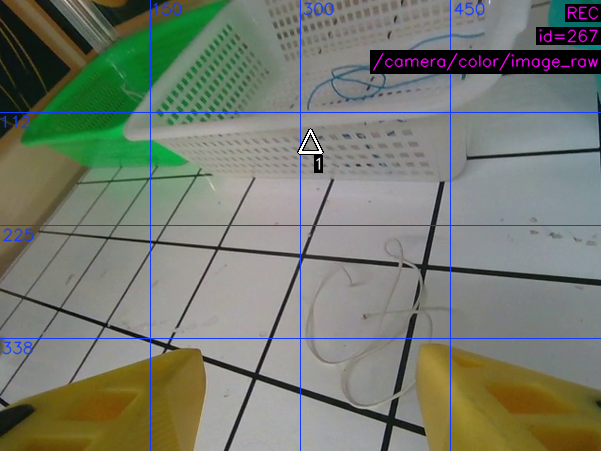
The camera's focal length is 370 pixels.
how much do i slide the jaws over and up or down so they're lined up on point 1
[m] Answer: right 0.005 and up 0.009
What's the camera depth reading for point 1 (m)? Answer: 0.273
